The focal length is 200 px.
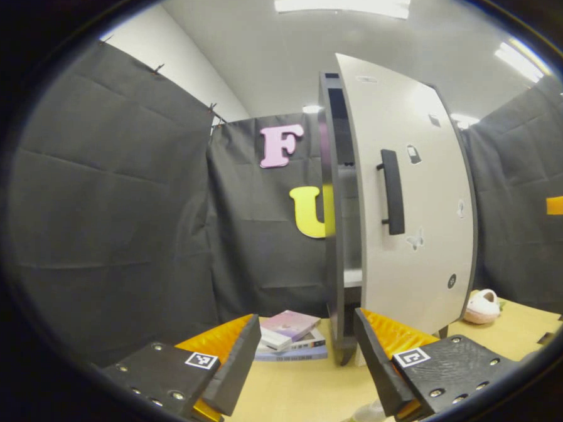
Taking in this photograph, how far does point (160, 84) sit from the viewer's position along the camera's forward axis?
2.489ft

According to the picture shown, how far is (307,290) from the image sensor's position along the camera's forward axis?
3.162 ft

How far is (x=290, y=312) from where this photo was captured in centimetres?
72.3

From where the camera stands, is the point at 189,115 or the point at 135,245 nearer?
the point at 135,245

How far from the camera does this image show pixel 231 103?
7.874ft

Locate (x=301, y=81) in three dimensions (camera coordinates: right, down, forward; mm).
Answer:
(229, -2066, 2263)

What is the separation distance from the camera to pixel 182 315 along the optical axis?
2.544 feet

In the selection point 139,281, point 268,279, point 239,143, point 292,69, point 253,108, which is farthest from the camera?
point 253,108

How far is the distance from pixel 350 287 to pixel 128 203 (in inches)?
33.83

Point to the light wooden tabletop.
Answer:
[295,388]

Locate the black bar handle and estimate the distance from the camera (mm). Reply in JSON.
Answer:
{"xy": [393, 193], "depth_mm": 223}

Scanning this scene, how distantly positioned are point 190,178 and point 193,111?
0.55m

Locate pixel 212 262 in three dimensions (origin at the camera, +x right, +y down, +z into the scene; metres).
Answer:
(-0.404, 0.336, 1.079)

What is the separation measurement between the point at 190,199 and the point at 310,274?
0.80 m

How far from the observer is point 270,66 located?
197.5 centimetres

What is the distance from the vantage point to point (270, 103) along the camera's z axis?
2823mm

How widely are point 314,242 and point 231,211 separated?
515 millimetres

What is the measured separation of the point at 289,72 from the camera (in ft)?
6.81

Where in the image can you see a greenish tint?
[364,416]

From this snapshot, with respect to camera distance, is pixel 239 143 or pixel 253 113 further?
pixel 253 113
